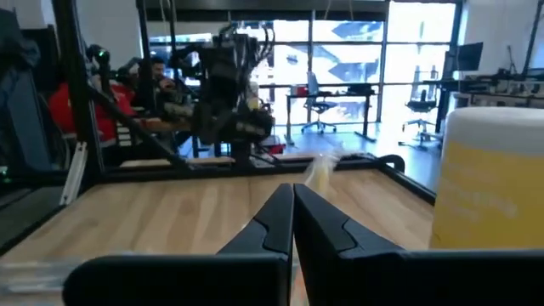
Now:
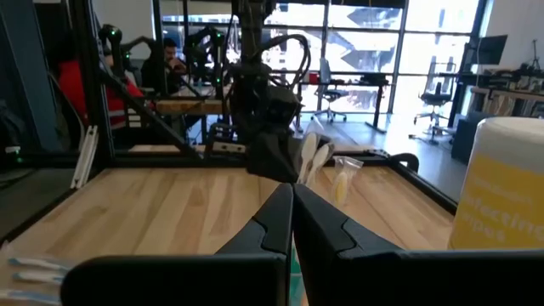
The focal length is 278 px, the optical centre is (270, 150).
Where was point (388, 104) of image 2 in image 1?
[376, 114]
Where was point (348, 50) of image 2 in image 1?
[335, 63]
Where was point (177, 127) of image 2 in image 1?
[167, 143]
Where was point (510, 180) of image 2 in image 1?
[478, 163]
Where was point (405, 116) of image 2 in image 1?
[393, 124]
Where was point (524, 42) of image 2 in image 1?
[500, 48]
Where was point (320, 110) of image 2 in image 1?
[310, 122]
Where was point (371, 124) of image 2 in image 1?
[360, 133]
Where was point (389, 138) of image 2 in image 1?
[379, 146]
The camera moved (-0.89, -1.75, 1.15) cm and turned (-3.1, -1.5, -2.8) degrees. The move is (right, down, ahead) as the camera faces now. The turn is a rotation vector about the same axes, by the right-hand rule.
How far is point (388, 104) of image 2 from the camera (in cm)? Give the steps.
Match in image 1: (376, 114)
Lens distortion: small
Without the rotation = (376, 114) rotated by (3.1, 1.5, 2.8) degrees = (387, 104)
Parallax in x = 387 - 388 = -1 px, too small to triangulate
Depth by eye: about 443.5 cm
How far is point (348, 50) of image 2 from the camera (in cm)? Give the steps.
Match in image 1: (335, 63)
Lens distortion: small
Without the rotation = (335, 63) rotated by (3.1, 1.5, 2.8) degrees = (349, 49)
Parallax in x = 349 - 348 = 1 px, too small to triangulate
Depth by eye: about 431.5 cm
